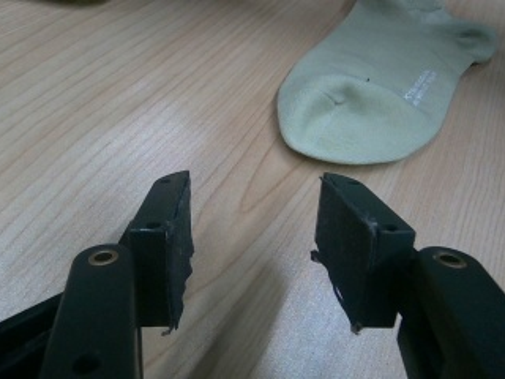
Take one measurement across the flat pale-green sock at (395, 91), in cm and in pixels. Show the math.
Physical span ≈ 7.8 cm
Endpoints: (323, 39), (441, 124)
Apparent span = √((441 - 323)² + (124 - 39)²) = 145 px
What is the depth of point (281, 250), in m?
0.123
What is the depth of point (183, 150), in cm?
13.9
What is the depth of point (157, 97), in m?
0.152
